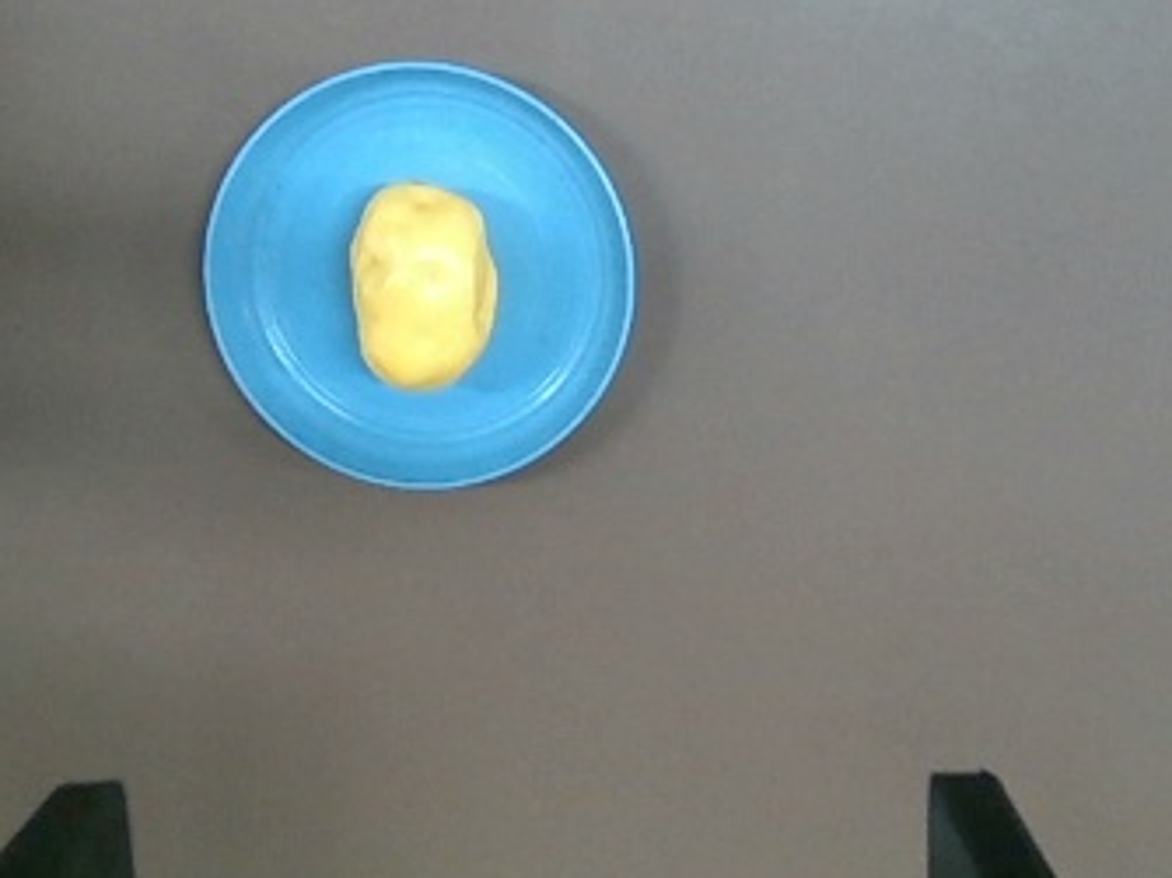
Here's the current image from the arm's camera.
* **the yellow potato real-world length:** 90 millimetres
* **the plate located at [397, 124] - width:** 200 millimetres
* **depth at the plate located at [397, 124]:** 622 millimetres
